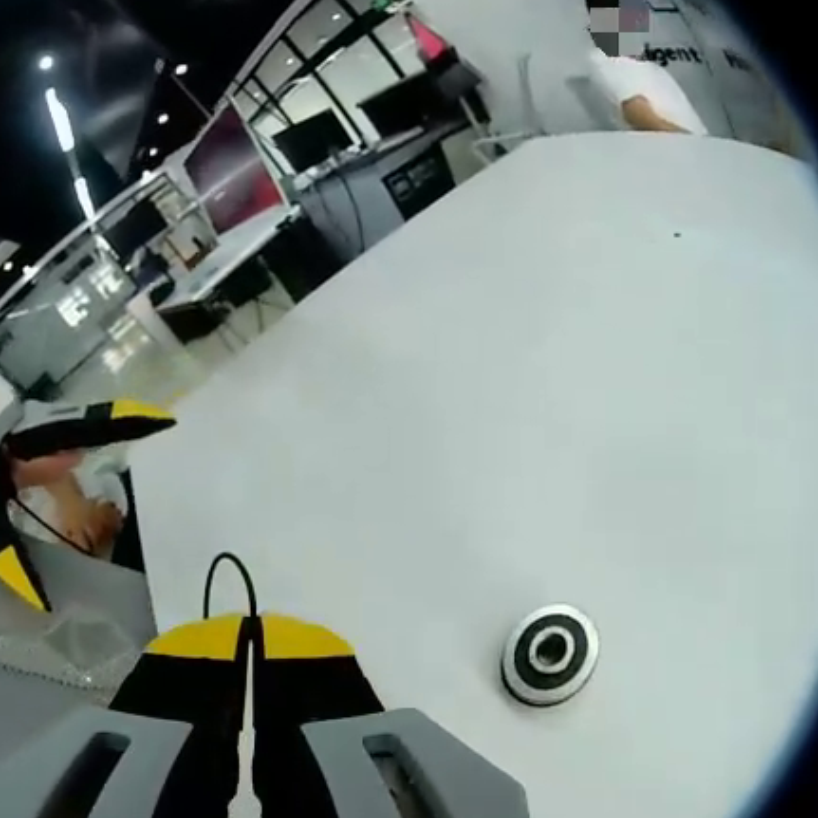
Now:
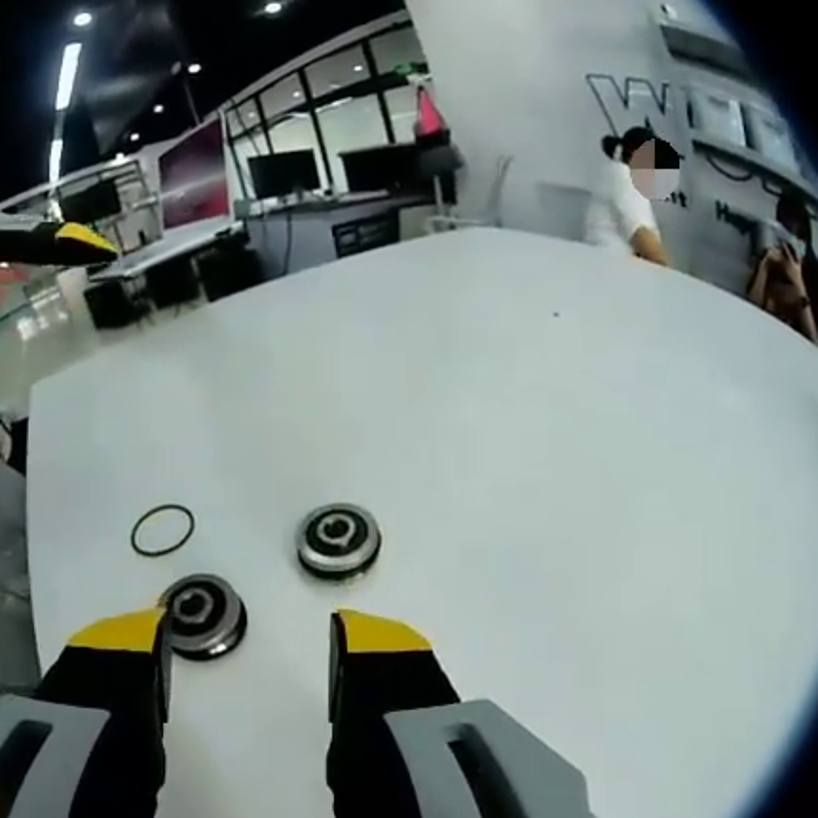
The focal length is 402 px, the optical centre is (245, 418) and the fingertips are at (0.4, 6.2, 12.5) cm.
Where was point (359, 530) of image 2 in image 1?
[578, 648]
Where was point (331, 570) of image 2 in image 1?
[544, 701]
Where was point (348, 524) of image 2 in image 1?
[565, 640]
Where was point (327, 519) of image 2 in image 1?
[539, 635]
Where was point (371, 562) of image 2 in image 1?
[585, 680]
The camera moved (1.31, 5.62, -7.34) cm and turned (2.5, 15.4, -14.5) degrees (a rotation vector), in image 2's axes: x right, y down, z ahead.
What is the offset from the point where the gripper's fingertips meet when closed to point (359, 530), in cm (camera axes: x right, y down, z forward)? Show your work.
Match in image 1: (578, 648)
Lens distortion: too large to triangulate
Depth ≈ 18.5 cm
Right of the camera ≈ 5.5 cm
Down from the camera ≈ 5.5 cm
From the fingertips = (right, down, depth) − fingertips = (5.5, 5.5, 18.5) − (0.4, 6.2, 12.5) = (5.1, -0.7, 6.0) cm
Would closing now pinch that exact spot? no
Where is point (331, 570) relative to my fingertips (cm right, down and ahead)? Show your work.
Match in image 1: (544, 701)
Lens distortion: too large to triangulate
Depth ≈ 17.6 cm
Right of the camera ≈ 4.0 cm
Down from the camera ≈ 7.1 cm
From the fingertips = (right, down, depth) − fingertips = (4.0, 7.1, 17.6) − (0.4, 6.2, 12.5) = (3.6, 0.9, 5.1) cm
Would closing now pinch that exact spot? no
